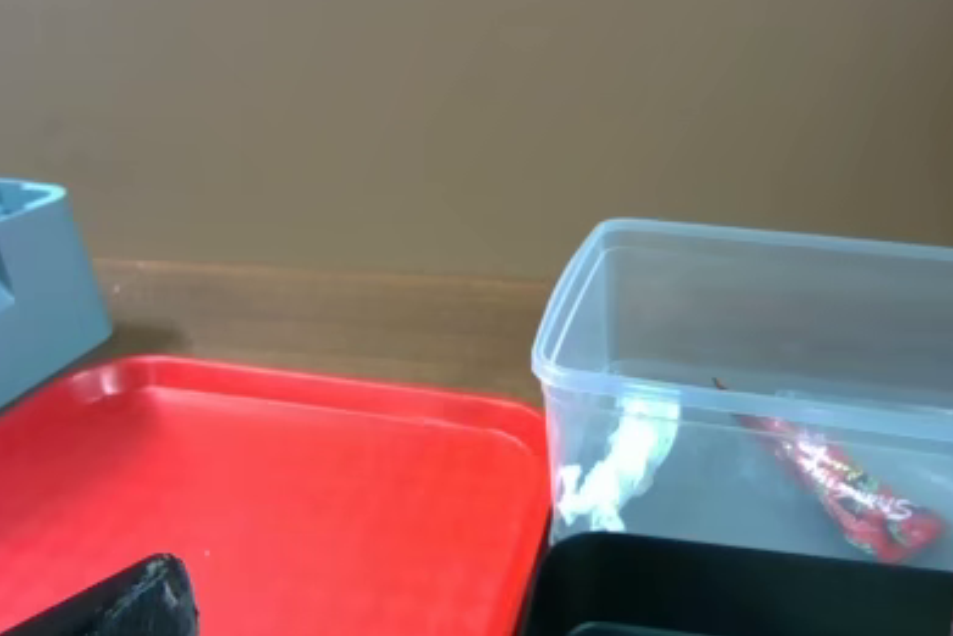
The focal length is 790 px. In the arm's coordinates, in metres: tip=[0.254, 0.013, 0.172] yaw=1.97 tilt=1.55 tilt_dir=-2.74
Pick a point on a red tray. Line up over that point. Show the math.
Red tray: pixel (340, 493)
Where the gripper would land: below the picture
Offset right in the picture: about -0.112 m
Offset up in the picture: about 0.243 m
Picture right, in the arm's axes = (cos(yaw), sin(yaw)) = (cos(1.97), sin(1.97)) = (-0.389, 0.921)
Picture up, in the arm's axes = (-sin(yaw), cos(yaw)) = (-0.921, -0.389)
Move = offset right * picture right + offset up * picture up = -0.112 * (-0.389, 0.921) + 0.243 * (-0.921, -0.389) = (-0.180, -0.198) m
Target = tip + move = (0.254, 0.013) + (-0.180, -0.198) = (0.074, -0.185) m
Distance to move = sqrt((-0.180)^2 + (-0.198)^2) = 0.268 m
Already lined up (within 0.02 m)? 0.268 >= 0.02, so no
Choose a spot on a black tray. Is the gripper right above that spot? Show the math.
Black tray: pixel (647, 605)
Where the gripper would land: below the picture
Offset right in the picture: about 0.034 m
Offset up in the picture: about 0.166 m
Picture right, in the arm's axes = (cos(yaw), sin(yaw)) = (cos(1.97), sin(1.97)) = (-0.389, 0.921)
Picture up, in the arm's axes = (-sin(yaw), cos(yaw)) = (-0.921, -0.389)
Move = offset right * picture right + offset up * picture up = 0.034 * (-0.389, 0.921) + 0.166 * (-0.921, -0.389) = (-0.166, -0.033) m
Target = tip + move = (0.254, 0.013) + (-0.166, -0.033) = (0.088, -0.020) m
Distance to move = sqrt((-0.166)^2 + (-0.033)^2) = 0.169 m
Lined up (within 0.02 m)? 0.169 >= 0.02, so no
